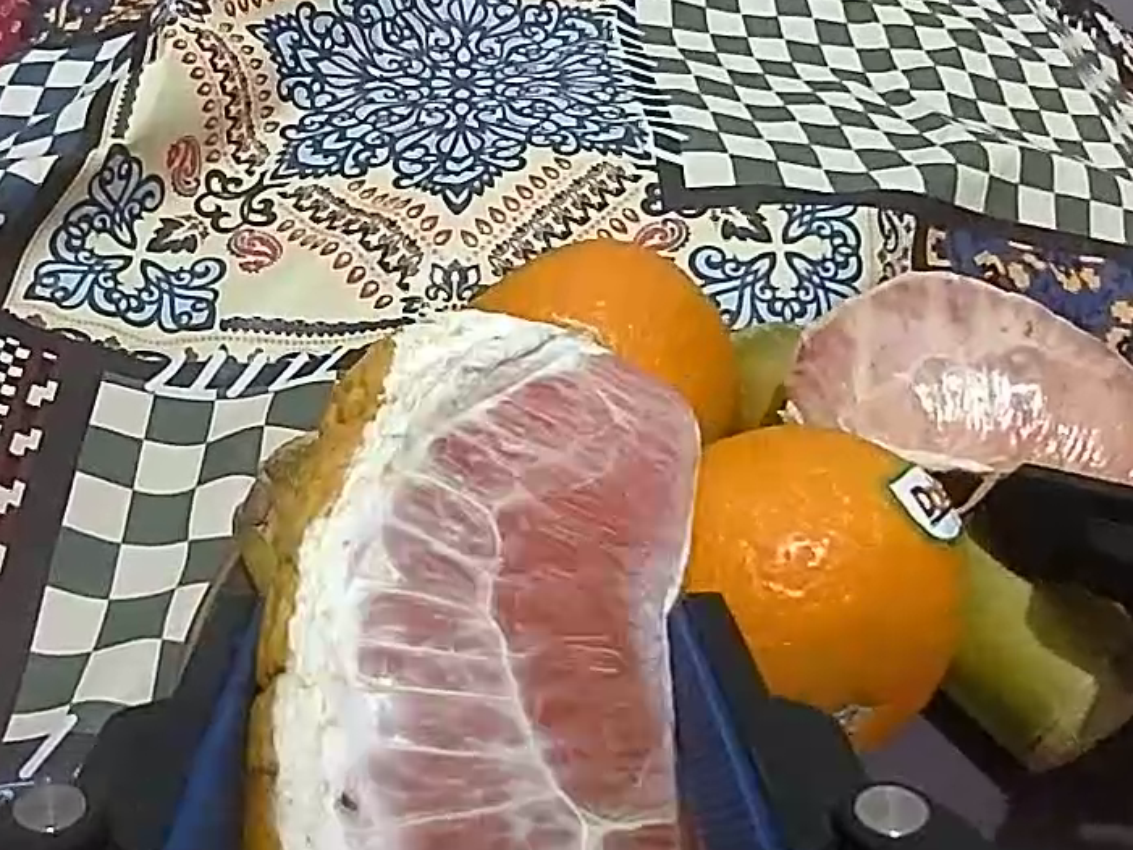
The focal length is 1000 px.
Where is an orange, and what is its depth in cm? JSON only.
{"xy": [613, 293], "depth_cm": 16.9}
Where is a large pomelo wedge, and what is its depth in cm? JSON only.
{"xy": [954, 372], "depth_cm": 16.0}
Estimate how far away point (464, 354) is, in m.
0.131
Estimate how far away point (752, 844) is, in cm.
7.5
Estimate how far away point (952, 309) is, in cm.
16.7
